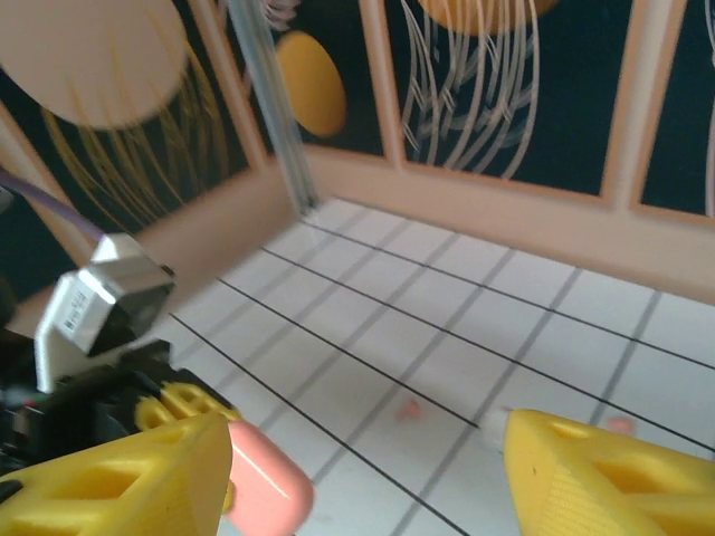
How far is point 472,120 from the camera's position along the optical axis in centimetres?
61.9

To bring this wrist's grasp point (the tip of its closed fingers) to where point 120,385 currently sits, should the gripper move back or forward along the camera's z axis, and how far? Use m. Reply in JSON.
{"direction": "forward", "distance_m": 0.133}

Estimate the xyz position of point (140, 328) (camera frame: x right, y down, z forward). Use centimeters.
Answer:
(-11.0, 2.8, 22.2)

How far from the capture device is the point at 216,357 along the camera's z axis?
0.635 metres

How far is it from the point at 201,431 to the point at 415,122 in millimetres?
671

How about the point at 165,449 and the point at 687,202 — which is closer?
the point at 165,449

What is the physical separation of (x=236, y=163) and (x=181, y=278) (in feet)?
0.788

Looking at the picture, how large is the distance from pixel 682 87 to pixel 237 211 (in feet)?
2.336

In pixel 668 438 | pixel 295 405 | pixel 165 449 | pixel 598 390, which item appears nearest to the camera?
pixel 165 449

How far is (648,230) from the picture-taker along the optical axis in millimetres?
545

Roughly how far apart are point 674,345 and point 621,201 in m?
0.182

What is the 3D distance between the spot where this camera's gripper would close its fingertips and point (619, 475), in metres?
0.046

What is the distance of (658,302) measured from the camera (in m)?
0.552

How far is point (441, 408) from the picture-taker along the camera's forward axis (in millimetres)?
501

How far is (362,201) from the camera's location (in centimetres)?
88.0

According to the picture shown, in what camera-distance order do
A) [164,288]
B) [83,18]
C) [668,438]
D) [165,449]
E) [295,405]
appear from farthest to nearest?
1. [83,18]
2. [295,405]
3. [668,438]
4. [164,288]
5. [165,449]

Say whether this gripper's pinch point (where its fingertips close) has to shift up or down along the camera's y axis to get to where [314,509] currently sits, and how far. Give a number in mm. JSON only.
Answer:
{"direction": "down", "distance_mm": 204}

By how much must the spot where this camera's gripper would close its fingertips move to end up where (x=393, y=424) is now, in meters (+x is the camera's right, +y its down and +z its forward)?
(0.039, 0.137, 0.404)

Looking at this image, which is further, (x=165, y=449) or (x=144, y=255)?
(x=144, y=255)

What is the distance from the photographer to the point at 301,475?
20.7 cm

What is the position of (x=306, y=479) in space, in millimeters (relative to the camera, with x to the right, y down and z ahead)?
(-24, 97, 207)

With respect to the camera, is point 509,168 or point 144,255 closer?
point 144,255

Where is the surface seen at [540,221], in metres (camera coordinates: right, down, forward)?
(0.267, -0.074, 0.641)

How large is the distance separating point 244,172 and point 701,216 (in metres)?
0.723

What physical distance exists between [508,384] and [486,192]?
303 mm

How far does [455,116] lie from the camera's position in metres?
0.633

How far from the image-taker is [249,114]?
0.830 metres
